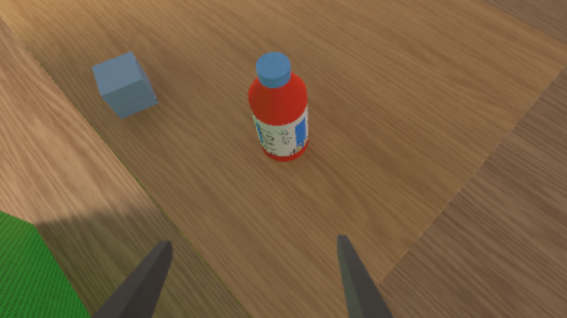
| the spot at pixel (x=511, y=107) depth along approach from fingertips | 33 cm |
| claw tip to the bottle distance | 23 cm |
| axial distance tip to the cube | 33 cm |
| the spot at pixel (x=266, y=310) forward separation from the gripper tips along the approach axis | 18 cm |
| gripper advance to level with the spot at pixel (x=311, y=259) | 21 cm |
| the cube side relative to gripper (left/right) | Left |
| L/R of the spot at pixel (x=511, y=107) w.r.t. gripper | Right |
